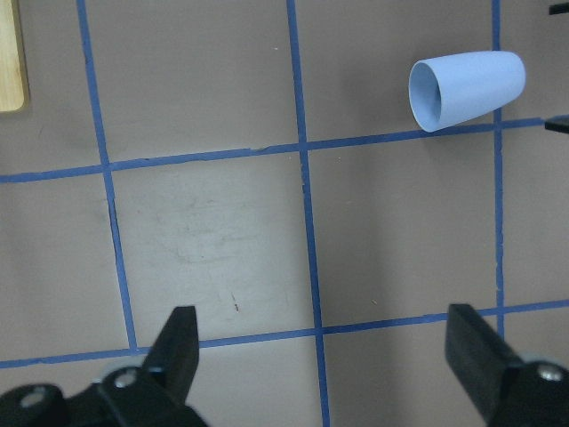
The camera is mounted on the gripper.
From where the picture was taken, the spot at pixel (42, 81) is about forty-nine centimetres away.
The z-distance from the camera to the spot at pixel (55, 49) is forty-nine centimetres.
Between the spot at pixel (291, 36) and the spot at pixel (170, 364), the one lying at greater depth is the spot at pixel (291, 36).
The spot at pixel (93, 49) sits forty-nine centimetres from the camera.
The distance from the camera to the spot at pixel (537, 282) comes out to fifty-four centimetres.
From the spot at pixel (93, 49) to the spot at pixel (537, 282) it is sixty-three centimetres.
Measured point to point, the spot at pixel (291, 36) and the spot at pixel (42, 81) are thirty centimetres apart.
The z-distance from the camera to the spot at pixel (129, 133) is fifty centimetres.
